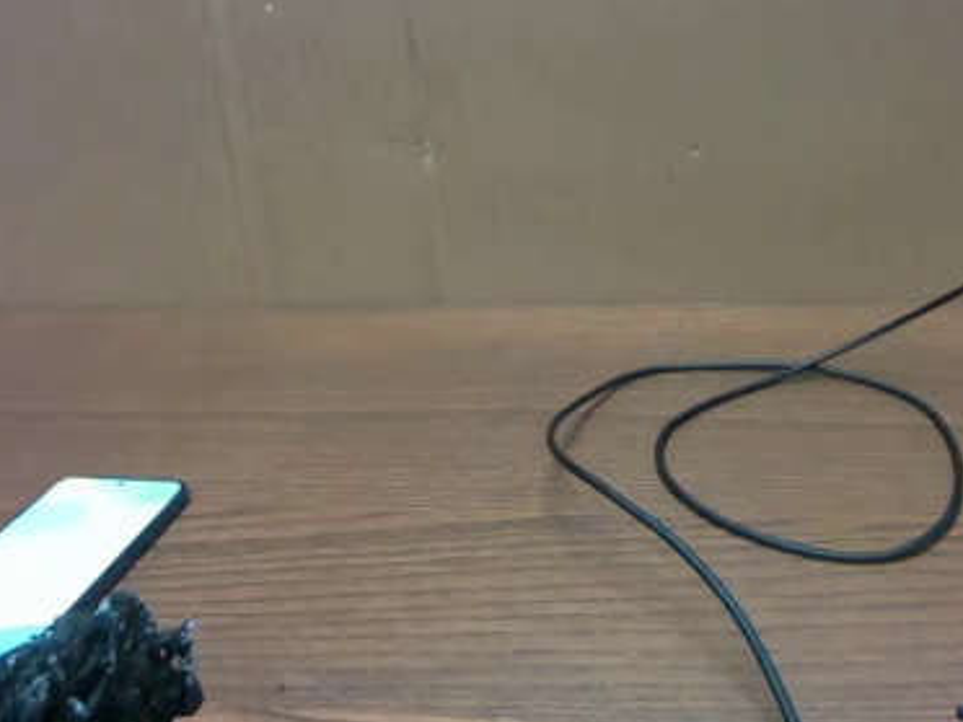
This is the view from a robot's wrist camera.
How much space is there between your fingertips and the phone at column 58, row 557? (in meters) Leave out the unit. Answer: 0.383
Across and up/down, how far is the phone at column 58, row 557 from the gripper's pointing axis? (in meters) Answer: left: 0.245 and down: 0.181
